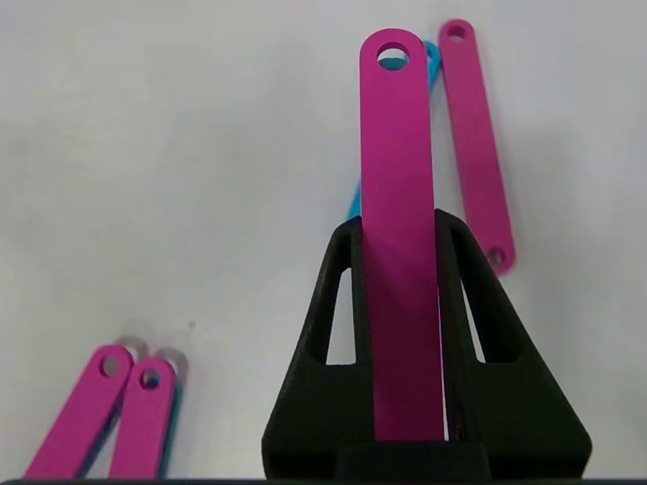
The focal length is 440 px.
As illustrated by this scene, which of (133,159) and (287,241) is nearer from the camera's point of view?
(287,241)

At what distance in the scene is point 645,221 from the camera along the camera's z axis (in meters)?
0.185

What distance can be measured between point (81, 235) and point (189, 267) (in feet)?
0.199

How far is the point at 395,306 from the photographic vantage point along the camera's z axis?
0.382 feet

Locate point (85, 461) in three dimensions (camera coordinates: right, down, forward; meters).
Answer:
(-0.102, 0.094, 0.196)

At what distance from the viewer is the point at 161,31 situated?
9.90 inches

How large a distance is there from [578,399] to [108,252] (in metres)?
0.228

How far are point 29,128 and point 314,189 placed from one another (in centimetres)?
16.1

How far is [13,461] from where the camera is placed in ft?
0.694

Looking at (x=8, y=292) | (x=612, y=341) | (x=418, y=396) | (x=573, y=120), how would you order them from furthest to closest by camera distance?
1. (x=8, y=292)
2. (x=573, y=120)
3. (x=612, y=341)
4. (x=418, y=396)

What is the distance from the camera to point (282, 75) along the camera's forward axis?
0.233 m

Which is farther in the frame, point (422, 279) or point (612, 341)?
point (612, 341)

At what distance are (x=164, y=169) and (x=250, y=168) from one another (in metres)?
0.045

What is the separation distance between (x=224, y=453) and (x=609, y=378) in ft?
0.556

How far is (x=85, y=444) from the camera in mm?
195

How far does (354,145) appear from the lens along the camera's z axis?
21.7cm

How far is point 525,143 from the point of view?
20.3cm

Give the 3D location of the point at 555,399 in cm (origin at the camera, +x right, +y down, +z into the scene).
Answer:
(4.0, 2.7, 7.3)

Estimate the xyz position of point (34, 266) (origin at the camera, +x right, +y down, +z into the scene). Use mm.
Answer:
(-144, 12, 232)

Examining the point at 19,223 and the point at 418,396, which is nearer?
the point at 418,396

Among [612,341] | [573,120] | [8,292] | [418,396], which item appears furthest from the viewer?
[8,292]

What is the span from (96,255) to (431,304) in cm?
18.1

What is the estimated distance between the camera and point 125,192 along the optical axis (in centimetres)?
23.3
